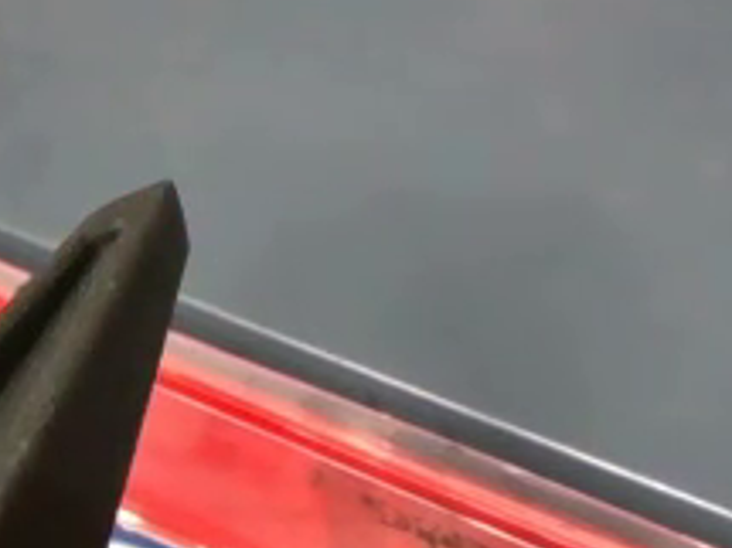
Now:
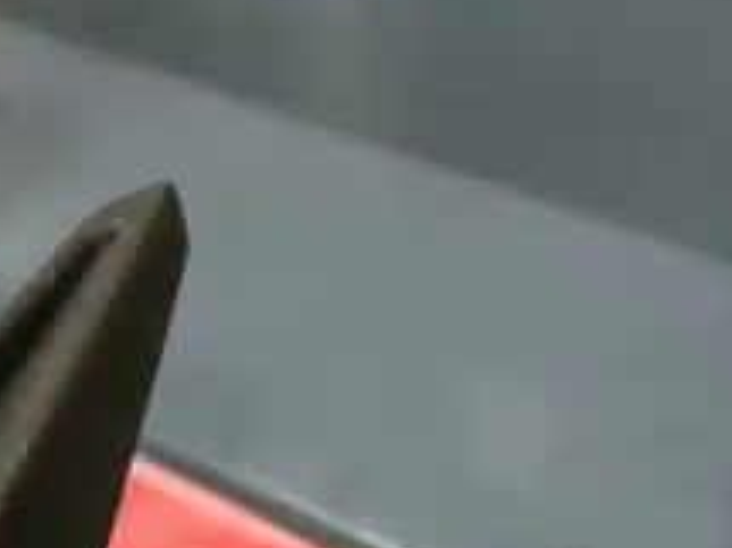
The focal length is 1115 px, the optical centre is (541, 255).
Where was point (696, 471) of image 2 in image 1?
out of view
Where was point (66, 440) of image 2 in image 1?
on the gripper
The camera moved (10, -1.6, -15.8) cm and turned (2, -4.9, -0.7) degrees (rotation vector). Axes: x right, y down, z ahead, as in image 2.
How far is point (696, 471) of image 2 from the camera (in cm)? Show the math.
Same point in image 1: out of view, so can't triangulate
Depth ≈ 31.0 cm
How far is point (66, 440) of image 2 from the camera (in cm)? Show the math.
Same point in image 1: it moves with the camera, so can't triangulate
Depth ≈ 9.1 cm
